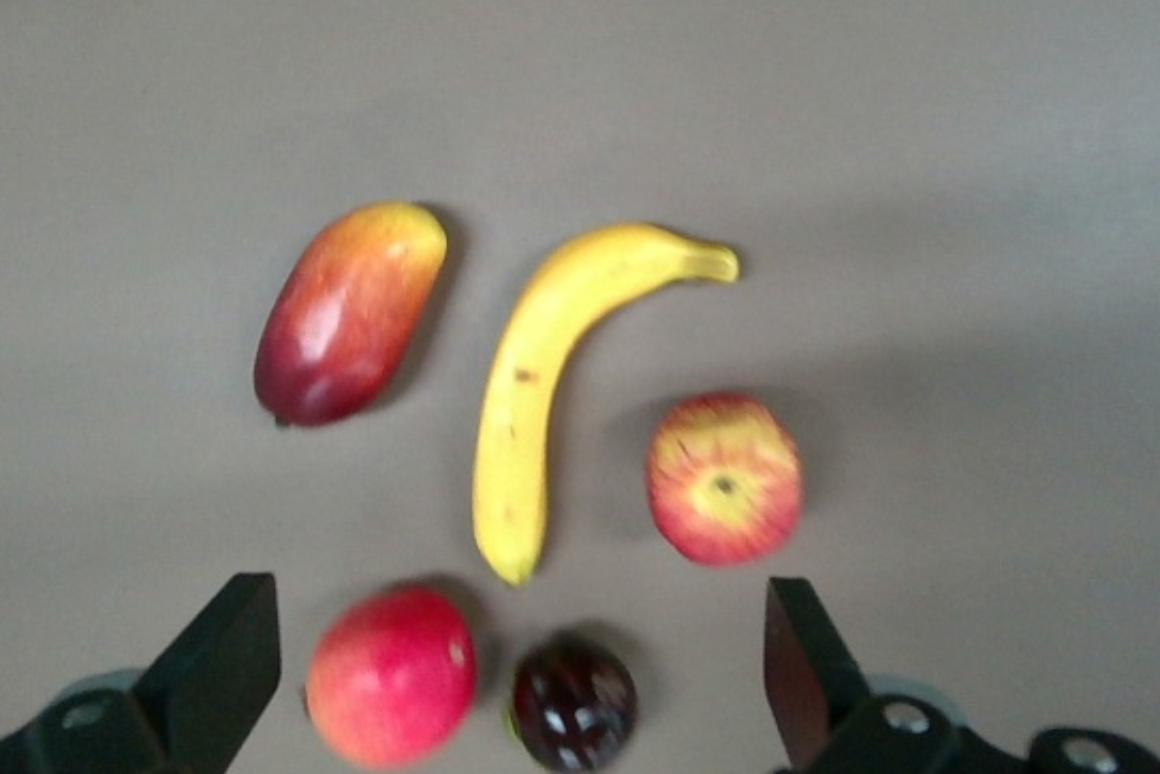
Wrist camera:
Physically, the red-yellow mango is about 116mm in length.
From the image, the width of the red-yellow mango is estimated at 62mm.
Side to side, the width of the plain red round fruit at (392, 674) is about 80mm.
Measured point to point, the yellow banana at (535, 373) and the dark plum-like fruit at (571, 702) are 149mm apart.
